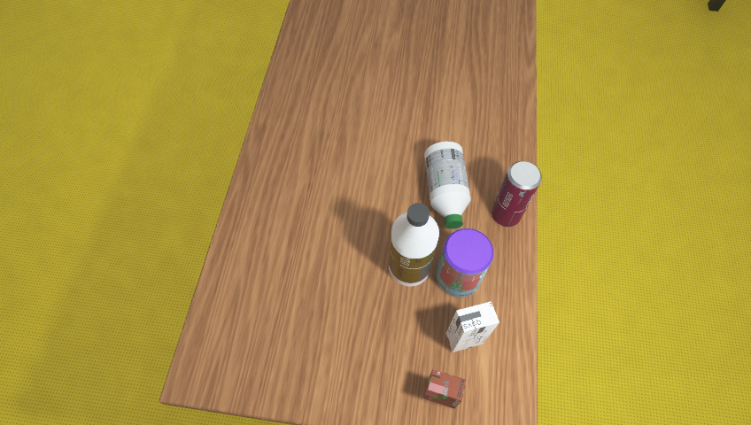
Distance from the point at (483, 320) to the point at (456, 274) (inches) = 3.4
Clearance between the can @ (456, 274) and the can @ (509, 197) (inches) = 3.4
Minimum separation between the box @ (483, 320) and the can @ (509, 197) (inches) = 7.3
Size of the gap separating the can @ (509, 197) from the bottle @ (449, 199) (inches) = 1.6
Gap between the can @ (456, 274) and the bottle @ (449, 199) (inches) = 1.7
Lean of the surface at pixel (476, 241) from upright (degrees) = 90
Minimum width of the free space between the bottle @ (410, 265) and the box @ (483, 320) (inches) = 3.5
